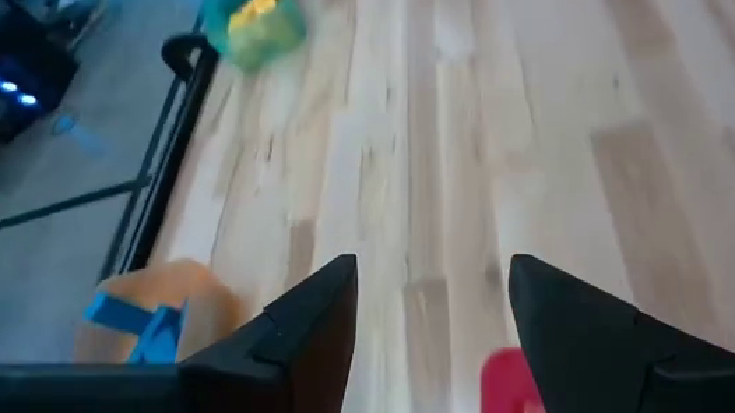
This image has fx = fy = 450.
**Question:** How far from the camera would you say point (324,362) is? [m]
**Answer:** 0.08

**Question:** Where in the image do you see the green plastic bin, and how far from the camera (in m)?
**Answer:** (250,36), 0.62 m

